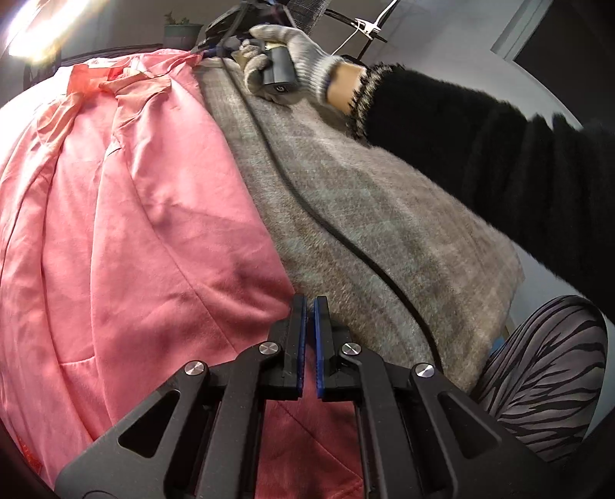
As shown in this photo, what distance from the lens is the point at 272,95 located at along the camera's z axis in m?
0.233

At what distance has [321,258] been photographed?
0.155 metres

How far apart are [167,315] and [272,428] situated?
0.230ft

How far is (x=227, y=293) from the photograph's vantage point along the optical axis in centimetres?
10.8

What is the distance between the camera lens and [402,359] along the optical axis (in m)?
0.135

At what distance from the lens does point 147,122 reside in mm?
144

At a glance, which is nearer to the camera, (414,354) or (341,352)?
(341,352)

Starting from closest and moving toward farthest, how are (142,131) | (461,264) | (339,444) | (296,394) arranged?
(296,394) → (339,444) → (142,131) → (461,264)

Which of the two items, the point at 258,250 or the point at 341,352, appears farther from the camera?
the point at 258,250

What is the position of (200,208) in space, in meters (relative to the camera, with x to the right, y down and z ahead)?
(-0.064, -0.022, 0.129)

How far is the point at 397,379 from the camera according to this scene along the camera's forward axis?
68 millimetres

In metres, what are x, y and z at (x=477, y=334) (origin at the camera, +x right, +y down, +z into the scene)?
(0.167, 0.089, 0.179)

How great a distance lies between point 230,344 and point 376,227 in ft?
0.500

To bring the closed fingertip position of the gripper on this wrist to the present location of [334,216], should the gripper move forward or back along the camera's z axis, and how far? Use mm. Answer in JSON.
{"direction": "forward", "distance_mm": 53}

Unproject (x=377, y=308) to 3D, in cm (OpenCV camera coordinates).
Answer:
(4.6, 4.3, 15.1)

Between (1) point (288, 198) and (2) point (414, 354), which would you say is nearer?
(2) point (414, 354)

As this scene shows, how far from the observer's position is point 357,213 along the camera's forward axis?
19.9 centimetres

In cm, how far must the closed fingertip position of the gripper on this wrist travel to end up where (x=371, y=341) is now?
4.6

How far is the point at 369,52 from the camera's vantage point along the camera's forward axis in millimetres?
1189

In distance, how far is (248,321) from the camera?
106 millimetres

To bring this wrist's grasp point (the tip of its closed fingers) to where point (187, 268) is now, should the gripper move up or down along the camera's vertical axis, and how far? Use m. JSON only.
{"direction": "up", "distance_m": 0.023}

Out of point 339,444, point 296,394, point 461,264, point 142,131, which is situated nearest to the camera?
point 296,394

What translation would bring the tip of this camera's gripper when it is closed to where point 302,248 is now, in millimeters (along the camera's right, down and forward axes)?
(-4, -33, 22)

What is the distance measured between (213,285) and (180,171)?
87 millimetres

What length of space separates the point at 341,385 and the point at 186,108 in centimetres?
23.8

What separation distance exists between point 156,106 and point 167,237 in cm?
14.6

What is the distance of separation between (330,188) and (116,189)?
16.8 centimetres
